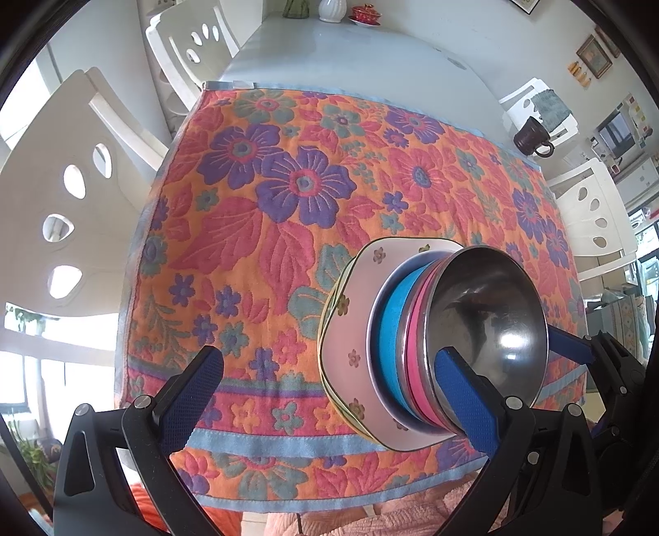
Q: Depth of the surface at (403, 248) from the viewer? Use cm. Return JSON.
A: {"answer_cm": 21.3}
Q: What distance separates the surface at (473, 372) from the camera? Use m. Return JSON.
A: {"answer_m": 0.082}
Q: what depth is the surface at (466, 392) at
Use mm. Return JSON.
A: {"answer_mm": 76}
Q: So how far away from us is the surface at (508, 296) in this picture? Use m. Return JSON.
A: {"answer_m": 0.152}
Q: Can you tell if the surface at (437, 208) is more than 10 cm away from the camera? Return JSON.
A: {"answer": true}
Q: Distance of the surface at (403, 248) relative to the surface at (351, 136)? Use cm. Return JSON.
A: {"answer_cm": 19.5}
